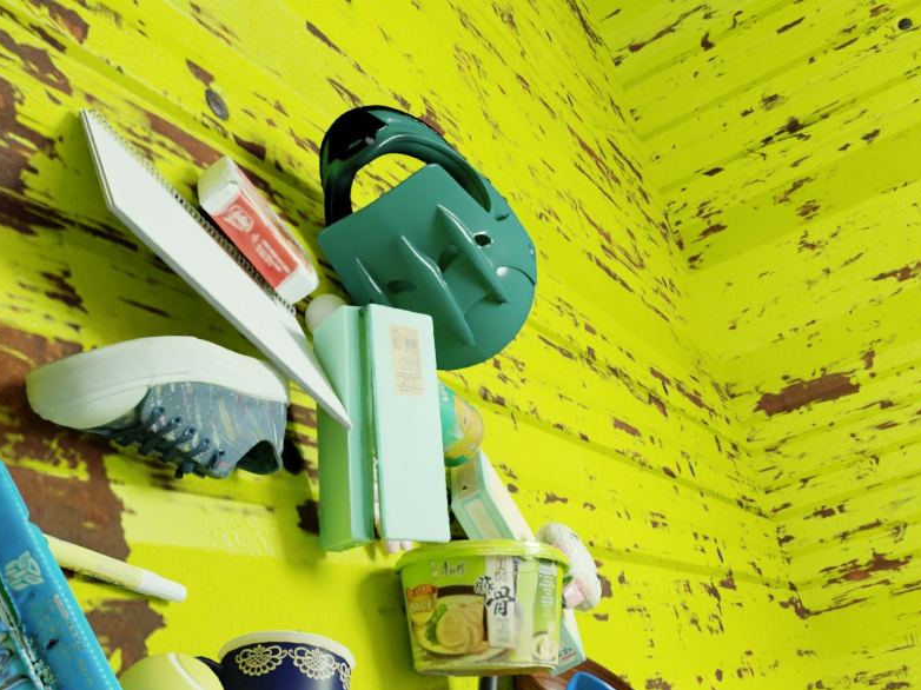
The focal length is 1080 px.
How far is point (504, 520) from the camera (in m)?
1.026
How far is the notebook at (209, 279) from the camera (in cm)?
78.0
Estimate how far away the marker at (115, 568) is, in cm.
62.4
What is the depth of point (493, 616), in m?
0.845
